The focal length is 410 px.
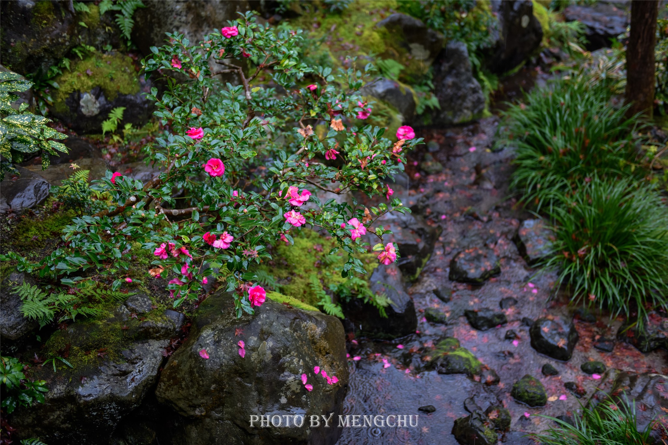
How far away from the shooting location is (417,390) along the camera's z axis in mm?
3953

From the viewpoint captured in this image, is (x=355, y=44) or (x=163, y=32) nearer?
(x=163, y=32)

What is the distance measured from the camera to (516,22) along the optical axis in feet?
26.4

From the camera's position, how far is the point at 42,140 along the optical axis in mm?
2654

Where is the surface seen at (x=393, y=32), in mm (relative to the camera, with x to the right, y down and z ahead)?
(1028, -3266, 6977)

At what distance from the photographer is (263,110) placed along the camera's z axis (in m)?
3.64

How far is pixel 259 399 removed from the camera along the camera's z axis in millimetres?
2951

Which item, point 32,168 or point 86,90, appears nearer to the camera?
point 32,168

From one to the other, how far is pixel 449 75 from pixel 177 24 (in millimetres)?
4662

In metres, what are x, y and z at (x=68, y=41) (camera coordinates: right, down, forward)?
(-2.92, -1.99, 4.47)

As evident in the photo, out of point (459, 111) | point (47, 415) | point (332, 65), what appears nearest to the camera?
point (47, 415)

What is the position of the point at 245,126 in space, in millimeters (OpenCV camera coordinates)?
(-778, -848, 3582)

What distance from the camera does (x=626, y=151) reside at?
215 inches

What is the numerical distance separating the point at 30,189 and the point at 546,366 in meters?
5.12

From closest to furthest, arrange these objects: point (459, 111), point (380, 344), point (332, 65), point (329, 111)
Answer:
point (329, 111), point (380, 344), point (332, 65), point (459, 111)

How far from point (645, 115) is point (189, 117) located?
6.17 m

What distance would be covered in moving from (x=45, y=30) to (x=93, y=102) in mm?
798

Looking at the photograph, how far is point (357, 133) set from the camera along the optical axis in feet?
11.2

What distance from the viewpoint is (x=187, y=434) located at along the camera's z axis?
2969 mm

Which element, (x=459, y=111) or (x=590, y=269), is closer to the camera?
(x=590, y=269)

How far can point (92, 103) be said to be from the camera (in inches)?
182

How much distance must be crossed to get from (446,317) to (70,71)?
5.07 m

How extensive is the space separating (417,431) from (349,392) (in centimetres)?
70
